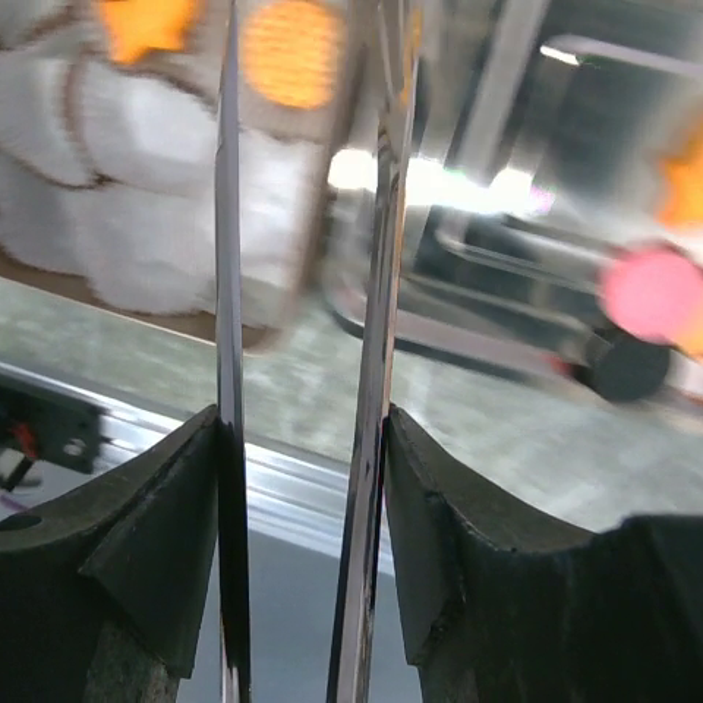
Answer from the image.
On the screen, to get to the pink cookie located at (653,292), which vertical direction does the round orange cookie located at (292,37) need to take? down
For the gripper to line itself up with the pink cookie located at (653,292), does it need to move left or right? right
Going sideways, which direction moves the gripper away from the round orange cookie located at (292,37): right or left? right
